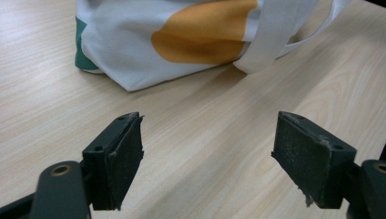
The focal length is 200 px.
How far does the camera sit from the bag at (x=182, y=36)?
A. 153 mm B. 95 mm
A
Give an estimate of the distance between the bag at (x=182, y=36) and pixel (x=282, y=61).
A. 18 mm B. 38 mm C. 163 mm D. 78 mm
C
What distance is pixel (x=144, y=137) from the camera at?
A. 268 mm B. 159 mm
B
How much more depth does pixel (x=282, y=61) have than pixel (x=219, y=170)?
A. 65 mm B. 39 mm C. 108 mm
C
